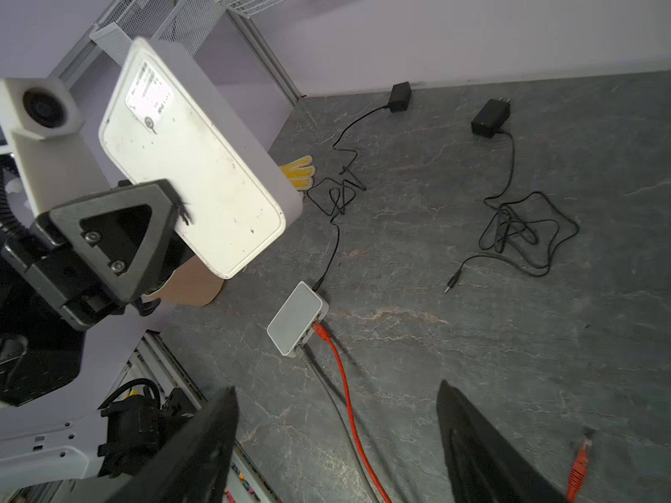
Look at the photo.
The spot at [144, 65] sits 12.8 centimetres from the camera.
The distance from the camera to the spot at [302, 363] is 46.3 centimetres.
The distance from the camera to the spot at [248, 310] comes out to 57.3 centimetres.
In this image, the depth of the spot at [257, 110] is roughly 78.7 centimetres.
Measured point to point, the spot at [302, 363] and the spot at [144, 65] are 41.9 centimetres apart.
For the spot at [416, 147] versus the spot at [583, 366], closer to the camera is the spot at [583, 366].
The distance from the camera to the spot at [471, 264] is 39.3 centimetres.
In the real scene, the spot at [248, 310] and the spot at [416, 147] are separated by 44.2 centimetres, point to point.
